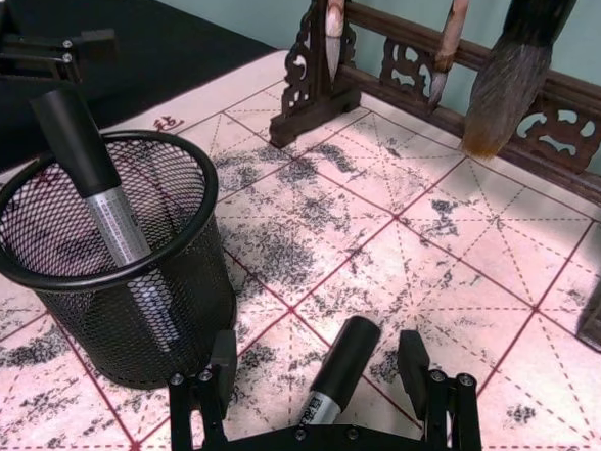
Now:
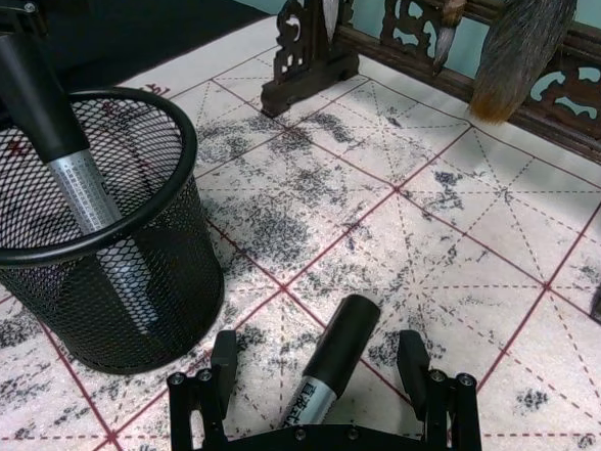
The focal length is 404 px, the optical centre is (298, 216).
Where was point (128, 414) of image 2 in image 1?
[150, 426]
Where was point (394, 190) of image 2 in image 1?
[393, 218]
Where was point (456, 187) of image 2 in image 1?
[451, 215]
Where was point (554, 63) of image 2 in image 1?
[536, 106]
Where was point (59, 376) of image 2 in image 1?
[86, 390]
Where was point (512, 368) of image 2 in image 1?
[503, 385]
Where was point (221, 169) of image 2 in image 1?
[233, 197]
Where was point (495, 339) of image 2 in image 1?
[487, 357]
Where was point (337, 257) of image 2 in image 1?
[341, 280]
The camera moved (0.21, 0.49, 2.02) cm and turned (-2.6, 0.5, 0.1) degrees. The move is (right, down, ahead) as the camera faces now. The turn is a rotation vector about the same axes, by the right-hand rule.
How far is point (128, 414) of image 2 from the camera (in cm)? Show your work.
Same point in image 1: (150, 426)
Lens distortion: small
With the camera's turn undone = (150, 426) rotated by (2.6, -0.5, -0.1) degrees = (150, 404)
Shift in x = 150 - 128 = 22 px
Pixels from centre = 150 - 298 = -148 px
Depth = (focal length * move right - pixels from centre * move ahead) / shift = (404 * 0.21 - (-148) * 2.02) / 22 = (84.84 - (-298.96)) / 22 = 383.8 / 22 = 17.4 cm
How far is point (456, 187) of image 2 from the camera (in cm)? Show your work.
Same point in image 1: (451, 215)
Lens distortion: small
With the camera's turn undone = (451, 215) rotated by (2.6, -0.5, -0.1) degrees = (447, 196)
Shift in x = 447 - 456 = -9 px, too small to triangulate
Depth: about 26.6 cm
